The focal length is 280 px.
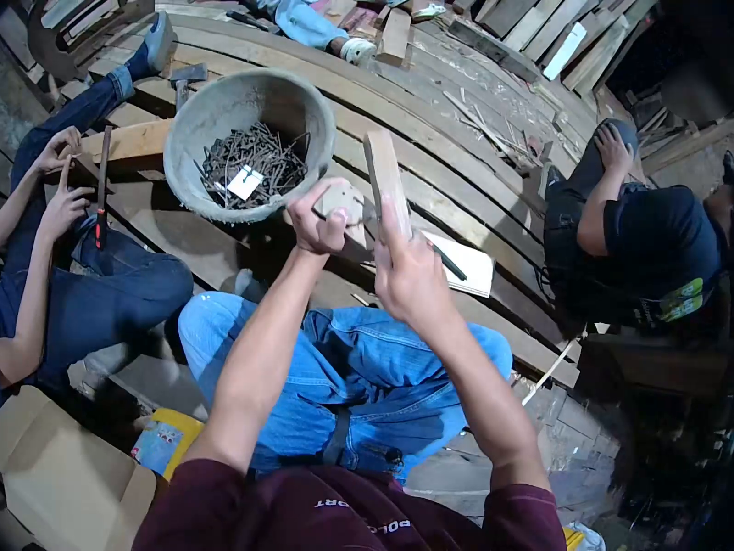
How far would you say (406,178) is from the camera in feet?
2.148

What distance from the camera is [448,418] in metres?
0.443

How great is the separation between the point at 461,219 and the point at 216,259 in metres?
0.594

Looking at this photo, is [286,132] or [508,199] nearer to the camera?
[286,132]

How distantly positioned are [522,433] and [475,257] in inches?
18.15

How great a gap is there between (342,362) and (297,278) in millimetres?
253

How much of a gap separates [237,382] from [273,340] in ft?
0.220

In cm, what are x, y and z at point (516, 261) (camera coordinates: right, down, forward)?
(42.8, -4.0, 72.4)

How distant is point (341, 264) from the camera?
658mm

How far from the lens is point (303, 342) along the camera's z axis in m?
0.451

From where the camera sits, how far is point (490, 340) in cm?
44.5

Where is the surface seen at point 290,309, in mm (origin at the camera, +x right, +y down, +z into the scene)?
(-92, 41, 330)

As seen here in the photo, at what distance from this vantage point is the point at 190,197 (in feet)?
1.155

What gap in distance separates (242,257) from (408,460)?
605 millimetres

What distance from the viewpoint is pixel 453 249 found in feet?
2.096

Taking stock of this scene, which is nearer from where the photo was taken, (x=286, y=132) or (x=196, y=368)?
(x=196, y=368)

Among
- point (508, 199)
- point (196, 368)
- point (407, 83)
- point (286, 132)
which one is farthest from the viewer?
point (407, 83)

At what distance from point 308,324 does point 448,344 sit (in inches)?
11.94

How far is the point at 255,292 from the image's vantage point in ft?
1.493

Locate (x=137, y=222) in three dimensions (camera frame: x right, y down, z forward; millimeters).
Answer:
(-551, -128, 506)

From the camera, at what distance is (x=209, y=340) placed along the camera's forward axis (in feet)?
1.109

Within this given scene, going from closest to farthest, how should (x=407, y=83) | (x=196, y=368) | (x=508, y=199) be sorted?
(x=196, y=368) < (x=508, y=199) < (x=407, y=83)

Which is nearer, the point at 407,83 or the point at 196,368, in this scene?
the point at 196,368
